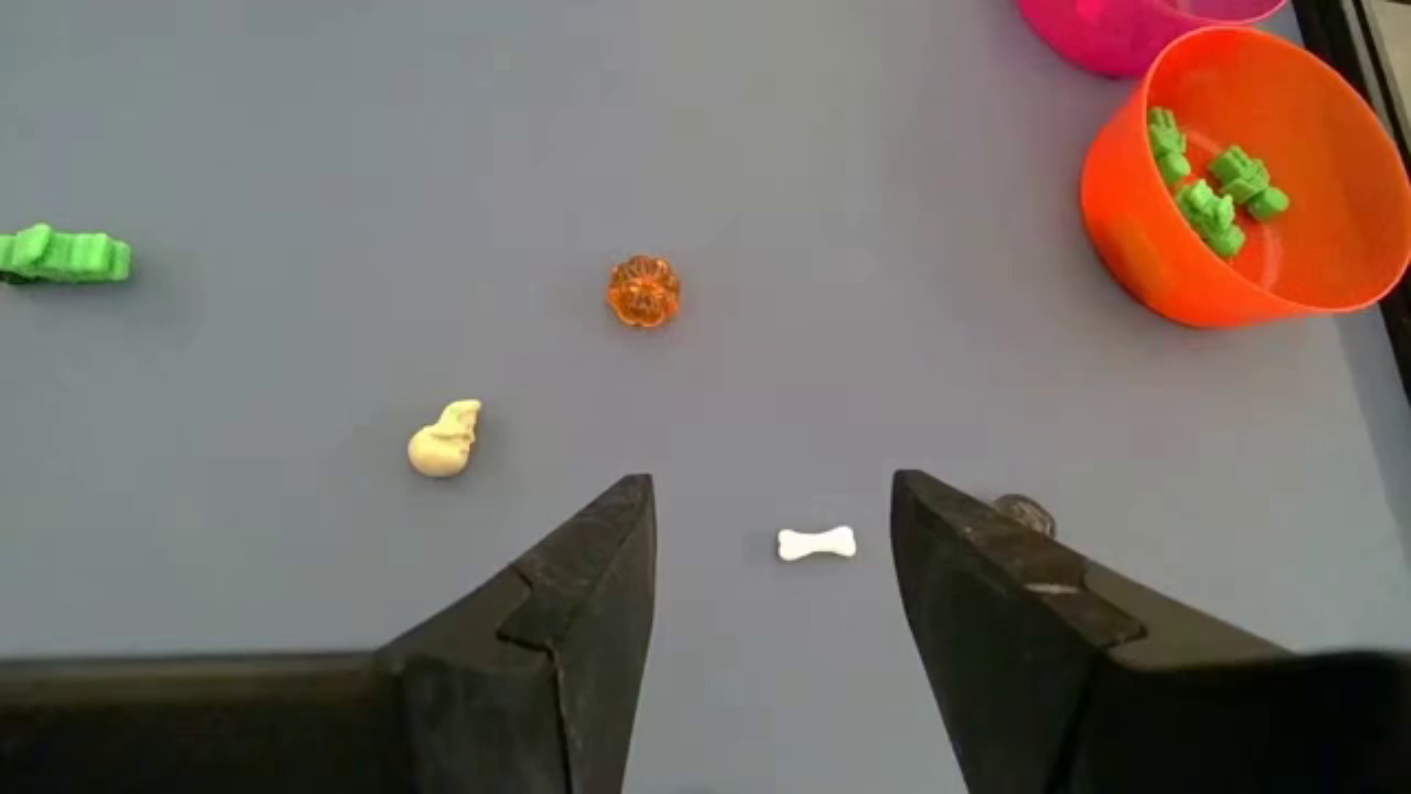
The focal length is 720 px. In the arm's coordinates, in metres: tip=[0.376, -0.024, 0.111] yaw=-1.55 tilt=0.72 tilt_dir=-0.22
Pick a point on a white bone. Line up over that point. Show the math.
White bone: pixel (816, 543)
Spot straight below the gripper: (659, 577)
Offset right in the image ≈ 0.048 m
Offset up in the image ≈ 0.011 m
Image right, in the arm's axes = (cos(yaw), sin(yaw)) = (cos(-1.55), sin(-1.55)) = (0.021, -1.000)
Image up, in the arm's axes = (-sin(yaw), cos(yaw)) = (1.000, 0.021)
Move = offset right × image right + offset up × image up = 0.048 × (0.021, -1.000) + 0.011 × (1.000, 0.021) = (0.012, -0.048) m
New position = tip + move = (0.376, -0.024) + (0.012, -0.048) = (0.388, -0.072) m
Length of the move = √(0.012² + (-0.048)²) = 0.049 m
Lined up before moving (within 0.02 m)? 0.049 ≥ 0.02, so no
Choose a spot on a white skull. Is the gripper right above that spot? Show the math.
White skull: pixel (444, 442)
Spot straight below the gripper: (659, 577)
Offset right in the image ≈ -0.062 m
Offset up in the image ≈ 0.034 m
Image right, in the arm's axes = (cos(yaw), sin(yaw)) = (cos(-1.55), sin(-1.55)) = (0.021, -1.000)
Image up, in the arm's axes = (-sin(yaw), cos(yaw)) = (1.000, 0.021)
Move = offset right × image right + offset up × image up = -0.062 × (0.021, -1.000) + 0.034 × (1.000, 0.021) = (0.033, 0.063) m
New position = tip + move = (0.376, -0.024) + (0.033, 0.063) = (0.409, 0.039) m
Length of the move = √(0.033² + 0.063²) = 0.071 m
Lined up (within 0.02 m)? 0.071 ≥ 0.02, so no
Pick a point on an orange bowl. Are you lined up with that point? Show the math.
Orange bowl: pixel (1191, 270)
Spot straight below the gripper: (659, 577)
Offset right in the image ≈ 0.182 m
Offset up in the image ≈ 0.105 m
Image right, in the arm's axes = (cos(yaw), sin(yaw)) = (cos(-1.55), sin(-1.55)) = (0.021, -1.000)
Image up, in the arm's axes = (-sin(yaw), cos(yaw)) = (1.000, 0.021)
Move = offset right × image right + offset up × image up = 0.182 × (0.021, -1.000) + 0.105 × (1.000, 0.021) = (0.109, -0.180) m
New position = tip + move = (0.376, -0.024) + (0.109, -0.180) = (0.485, -0.204) m
Length of the move = √(0.109² + (-0.180)²) = 0.210 m
Lined up (within 0.02 m)? 0.210 ≥ 0.02, so no
